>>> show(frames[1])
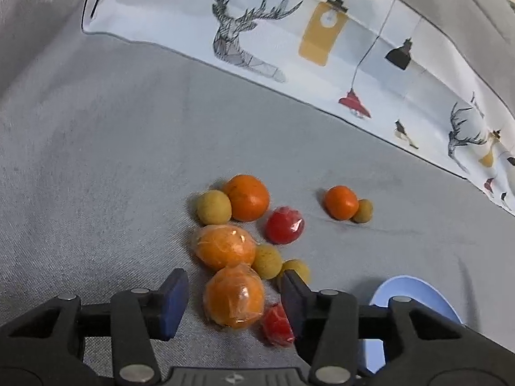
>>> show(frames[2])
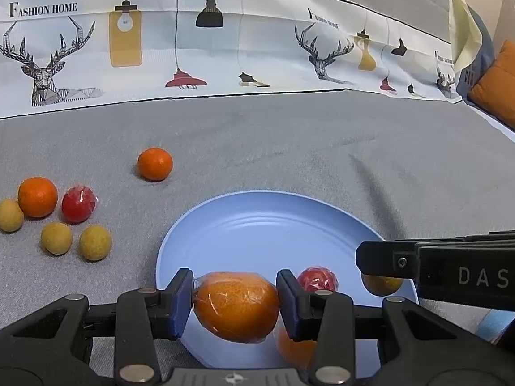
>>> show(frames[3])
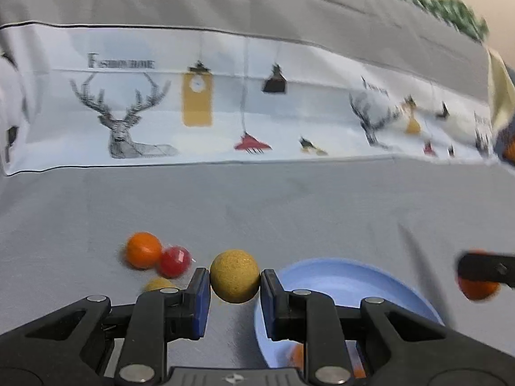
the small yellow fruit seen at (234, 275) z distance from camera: 138 mm
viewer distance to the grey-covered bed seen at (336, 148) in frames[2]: 474 mm
